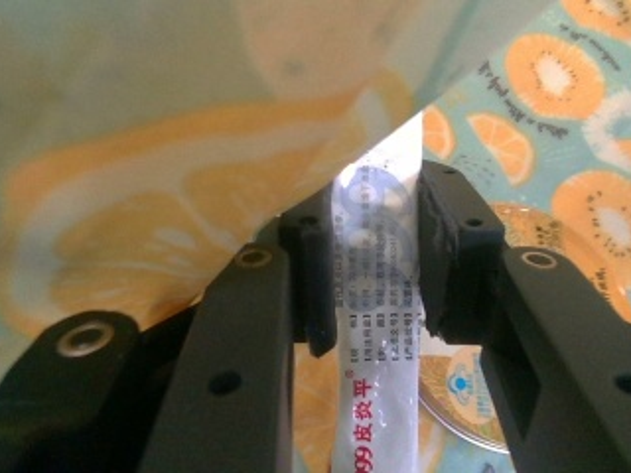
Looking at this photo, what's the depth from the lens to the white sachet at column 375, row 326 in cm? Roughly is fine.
10 cm
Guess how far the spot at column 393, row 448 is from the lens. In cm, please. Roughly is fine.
9 cm
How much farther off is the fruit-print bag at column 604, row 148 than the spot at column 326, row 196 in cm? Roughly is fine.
7 cm
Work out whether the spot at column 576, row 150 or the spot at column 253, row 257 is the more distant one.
The spot at column 576, row 150
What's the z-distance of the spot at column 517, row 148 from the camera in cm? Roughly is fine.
16 cm
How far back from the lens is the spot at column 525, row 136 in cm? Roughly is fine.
17 cm
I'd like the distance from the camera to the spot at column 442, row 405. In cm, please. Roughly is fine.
10 cm
